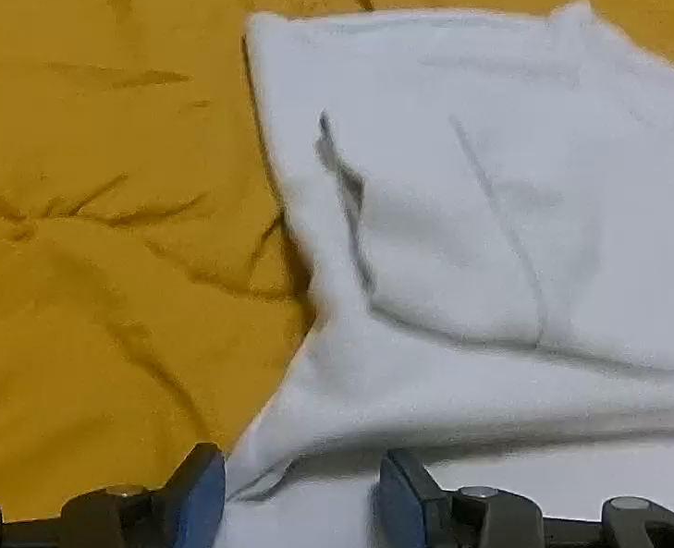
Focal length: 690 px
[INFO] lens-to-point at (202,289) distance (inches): 7.7
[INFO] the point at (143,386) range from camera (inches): 6.6
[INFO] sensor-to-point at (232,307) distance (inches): 7.6
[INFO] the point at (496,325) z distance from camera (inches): 7.1
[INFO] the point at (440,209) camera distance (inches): 8.4
